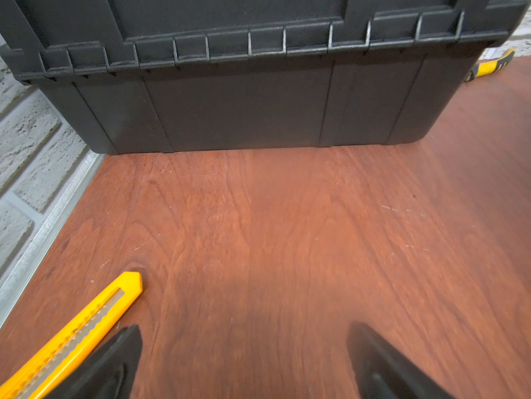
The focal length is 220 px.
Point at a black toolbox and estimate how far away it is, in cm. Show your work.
Pixel: (159, 75)
Endpoints: (15, 76), (464, 76)
Apparent span = 464 - 15 = 449 px
Real span: about 39.6 cm
Depth = focal length * real span / apparent span = 220 * 39.6 / 449 = 19.4 cm
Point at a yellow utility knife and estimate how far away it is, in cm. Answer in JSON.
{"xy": [72, 344], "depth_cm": 14.8}
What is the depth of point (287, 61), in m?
0.180
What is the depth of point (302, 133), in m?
0.246
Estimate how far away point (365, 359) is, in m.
0.083
